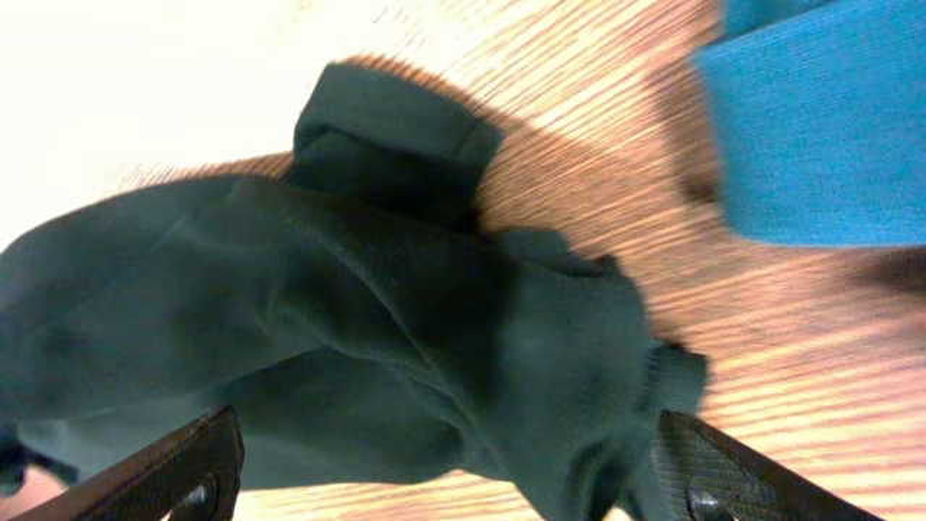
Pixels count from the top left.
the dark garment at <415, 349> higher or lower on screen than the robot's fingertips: Higher.
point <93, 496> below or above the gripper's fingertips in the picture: Below.
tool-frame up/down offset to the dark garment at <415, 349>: 2.0 centimetres down.
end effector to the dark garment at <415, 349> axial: 5.7 centimetres.
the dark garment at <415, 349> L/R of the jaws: Left.
